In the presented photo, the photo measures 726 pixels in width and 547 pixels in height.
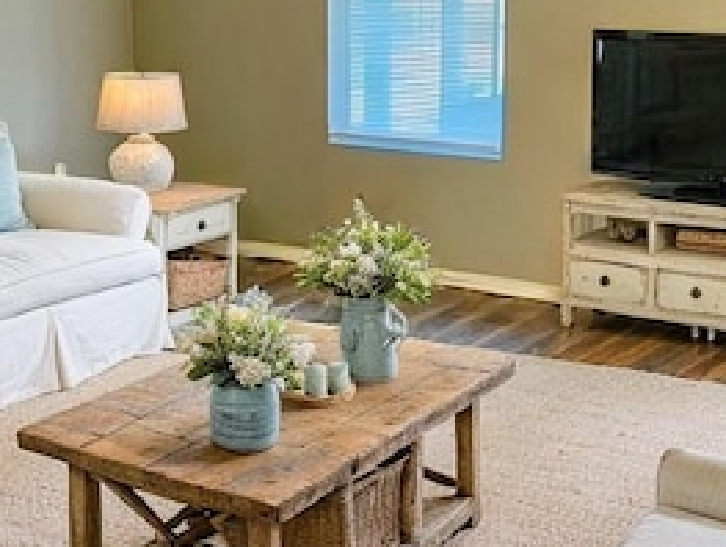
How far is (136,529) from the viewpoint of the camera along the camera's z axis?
365 centimetres

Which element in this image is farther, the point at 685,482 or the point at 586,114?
the point at 586,114

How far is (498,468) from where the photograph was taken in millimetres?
4039

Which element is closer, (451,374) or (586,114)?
(451,374)

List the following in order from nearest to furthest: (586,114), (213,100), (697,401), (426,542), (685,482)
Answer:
(685,482) < (426,542) < (697,401) < (586,114) < (213,100)

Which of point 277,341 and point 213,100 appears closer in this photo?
point 277,341

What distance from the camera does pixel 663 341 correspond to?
5.36m

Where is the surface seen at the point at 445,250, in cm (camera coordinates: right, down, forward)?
(40, -11, 623)

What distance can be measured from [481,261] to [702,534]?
3611 millimetres

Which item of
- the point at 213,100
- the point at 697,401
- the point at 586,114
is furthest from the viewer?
the point at 213,100

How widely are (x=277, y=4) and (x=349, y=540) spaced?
3823 millimetres

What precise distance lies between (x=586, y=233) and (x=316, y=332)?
6.06ft

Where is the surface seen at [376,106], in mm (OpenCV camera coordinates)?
(68, -819, 6350)

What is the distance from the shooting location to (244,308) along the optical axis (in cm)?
300

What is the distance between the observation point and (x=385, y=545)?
3.34 metres

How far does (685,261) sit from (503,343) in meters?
0.80

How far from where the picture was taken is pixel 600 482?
12.9 feet

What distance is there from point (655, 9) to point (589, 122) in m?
0.58

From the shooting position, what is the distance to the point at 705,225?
16.9 ft

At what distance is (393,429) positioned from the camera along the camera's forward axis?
3094 mm

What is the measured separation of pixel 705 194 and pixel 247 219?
2.50 metres

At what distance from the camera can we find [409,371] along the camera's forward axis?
3.49 m

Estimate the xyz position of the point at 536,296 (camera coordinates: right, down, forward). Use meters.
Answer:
(0.80, 0.10, 6.00)
